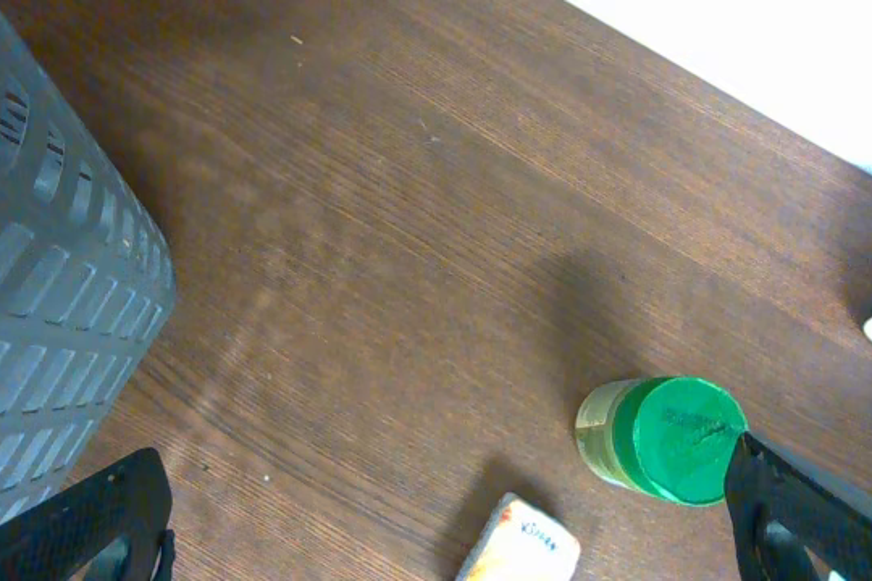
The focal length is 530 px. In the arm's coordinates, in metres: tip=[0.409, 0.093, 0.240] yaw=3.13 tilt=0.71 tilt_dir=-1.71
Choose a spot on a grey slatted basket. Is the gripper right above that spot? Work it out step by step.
Grey slatted basket: at (49, 296)
Spot straight below the gripper: (388, 439)
Error right in the picture ≈ -0.131 m
Error up in the picture ≈ 0.052 m
Picture right, in the arm's axes = (cos(yaw), sin(yaw)) = (cos(3.13), sin(3.13)) = (-1.000, 0.012)
Picture up, in the arm's axes = (-sin(yaw), cos(yaw)) = (-0.012, -1.000)
Move = error right · picture right + error up · picture up = -0.131 · (-1.000, 0.012) + 0.052 · (-0.012, -1.000) = (0.130, -0.054) m
New position = tip + move = (0.409, 0.093) + (0.130, -0.054) = (0.539, 0.039) m
Length of the move = √(0.130² + (-0.054)²) = 0.141 m
Lined up (within 0.02 m)? 0.141 ≥ 0.02, so no
